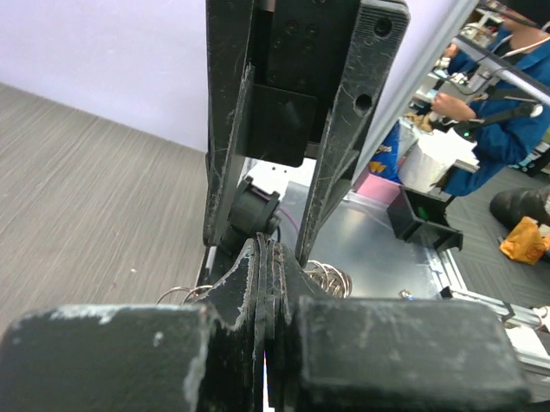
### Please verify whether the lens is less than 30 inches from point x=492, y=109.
no

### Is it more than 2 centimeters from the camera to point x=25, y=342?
yes

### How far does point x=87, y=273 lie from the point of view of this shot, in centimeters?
48.0 centimeters

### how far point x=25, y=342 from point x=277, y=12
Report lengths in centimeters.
16.4 centimeters

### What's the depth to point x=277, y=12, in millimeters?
157 millimeters

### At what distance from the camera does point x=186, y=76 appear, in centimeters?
70.3 centimeters

